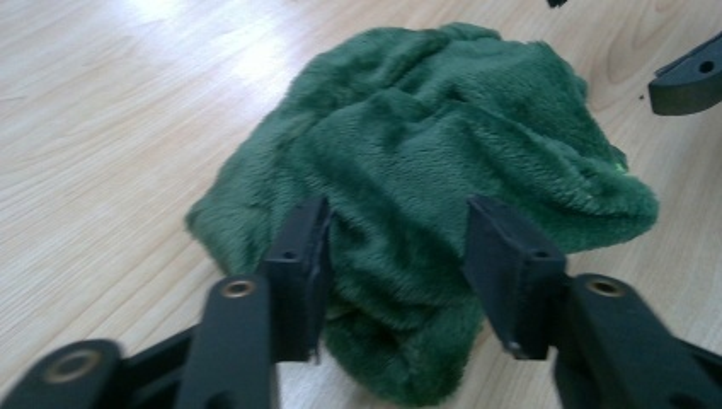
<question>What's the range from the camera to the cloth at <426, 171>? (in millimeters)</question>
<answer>around 112 mm</answer>
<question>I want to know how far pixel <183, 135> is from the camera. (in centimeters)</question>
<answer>around 20.2 cm</answer>
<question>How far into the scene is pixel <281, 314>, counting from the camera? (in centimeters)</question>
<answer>around 7.2 cm</answer>
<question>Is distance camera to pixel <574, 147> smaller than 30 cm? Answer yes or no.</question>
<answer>yes</answer>
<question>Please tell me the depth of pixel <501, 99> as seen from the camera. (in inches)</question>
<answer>around 4.9 in</answer>
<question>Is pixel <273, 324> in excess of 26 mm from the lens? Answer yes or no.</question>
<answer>yes</answer>
